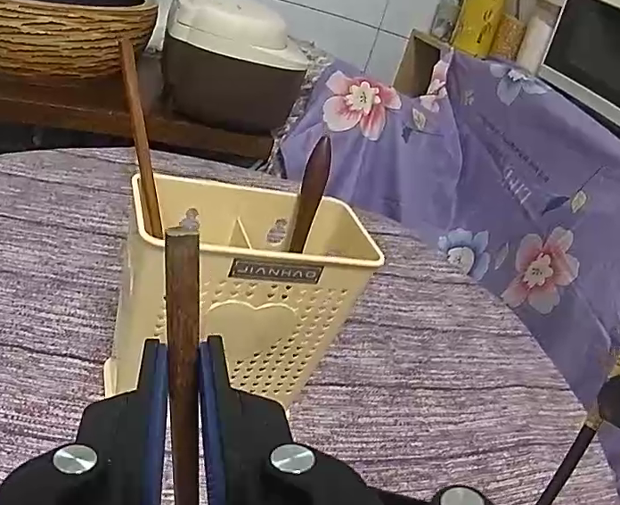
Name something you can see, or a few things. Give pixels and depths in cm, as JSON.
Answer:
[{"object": "woven basin", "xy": [50, 27], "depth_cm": 67.7}, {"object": "brown-handled metal spoon", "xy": [183, 419], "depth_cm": 11.3}, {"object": "brown chopstick", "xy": [141, 143], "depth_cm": 29.0}, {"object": "purple floral cover", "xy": [584, 241], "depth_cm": 84.0}, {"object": "wooden handle", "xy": [313, 196], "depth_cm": 34.0}, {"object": "cream utensil holder", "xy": [255, 294], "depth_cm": 29.6}]

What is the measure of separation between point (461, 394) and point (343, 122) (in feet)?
1.796

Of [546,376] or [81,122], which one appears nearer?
[546,376]

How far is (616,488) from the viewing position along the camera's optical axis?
442mm

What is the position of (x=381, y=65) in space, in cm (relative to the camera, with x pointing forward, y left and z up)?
(139.7, -20.6, 48.8)

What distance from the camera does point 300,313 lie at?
12.51 inches

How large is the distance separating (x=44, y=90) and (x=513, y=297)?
0.857 metres

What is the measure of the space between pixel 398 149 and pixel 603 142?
0.381 metres

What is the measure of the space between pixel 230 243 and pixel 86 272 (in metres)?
0.170

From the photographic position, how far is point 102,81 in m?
0.840

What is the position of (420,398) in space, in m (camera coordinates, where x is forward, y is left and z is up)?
(0.462, -0.101, -0.126)

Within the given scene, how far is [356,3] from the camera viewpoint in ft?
4.161

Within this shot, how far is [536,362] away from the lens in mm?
571

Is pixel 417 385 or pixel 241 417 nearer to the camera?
pixel 241 417

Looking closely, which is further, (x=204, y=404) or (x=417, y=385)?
(x=417, y=385)

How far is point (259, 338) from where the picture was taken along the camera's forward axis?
0.320m

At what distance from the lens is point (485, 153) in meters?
1.098

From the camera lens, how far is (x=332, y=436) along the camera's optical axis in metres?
0.396
